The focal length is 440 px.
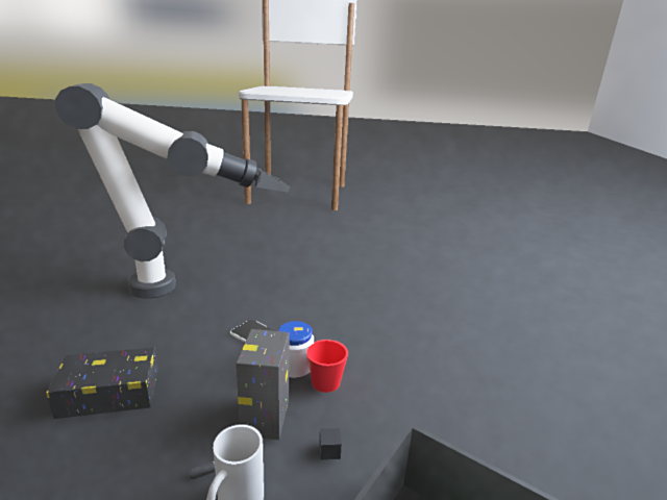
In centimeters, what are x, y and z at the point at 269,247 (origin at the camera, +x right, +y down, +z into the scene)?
(-21.8, -0.9, 147.8)

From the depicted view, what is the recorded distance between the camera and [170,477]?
66.6 cm

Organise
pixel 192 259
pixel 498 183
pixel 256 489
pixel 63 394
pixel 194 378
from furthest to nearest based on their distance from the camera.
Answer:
pixel 498 183 > pixel 192 259 > pixel 194 378 > pixel 63 394 > pixel 256 489

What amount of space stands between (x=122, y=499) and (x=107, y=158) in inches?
28.10

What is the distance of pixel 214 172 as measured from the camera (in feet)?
3.444

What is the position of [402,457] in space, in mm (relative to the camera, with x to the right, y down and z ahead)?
(99, 297, 623)

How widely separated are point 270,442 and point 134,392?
259 millimetres

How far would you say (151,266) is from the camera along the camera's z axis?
1.128m

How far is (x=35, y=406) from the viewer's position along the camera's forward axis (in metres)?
0.783

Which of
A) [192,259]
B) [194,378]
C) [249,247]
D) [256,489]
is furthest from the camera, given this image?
[249,247]

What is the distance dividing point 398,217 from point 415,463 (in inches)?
50.29

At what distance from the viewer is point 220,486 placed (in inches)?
23.56

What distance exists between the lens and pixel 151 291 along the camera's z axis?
44.45 inches

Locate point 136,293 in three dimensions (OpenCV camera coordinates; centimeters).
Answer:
(-51.4, 11.3, 113.2)

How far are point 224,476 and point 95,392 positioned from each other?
329 mm

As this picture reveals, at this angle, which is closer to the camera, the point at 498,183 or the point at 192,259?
the point at 192,259

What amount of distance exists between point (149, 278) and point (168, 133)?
38.4 cm

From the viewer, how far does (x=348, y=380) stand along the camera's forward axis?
885 mm

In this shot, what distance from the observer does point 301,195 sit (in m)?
2.048

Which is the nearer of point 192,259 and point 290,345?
point 290,345

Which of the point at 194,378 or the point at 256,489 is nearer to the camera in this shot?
the point at 256,489

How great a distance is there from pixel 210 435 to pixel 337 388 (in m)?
0.252

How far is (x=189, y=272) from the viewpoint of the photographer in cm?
128.4
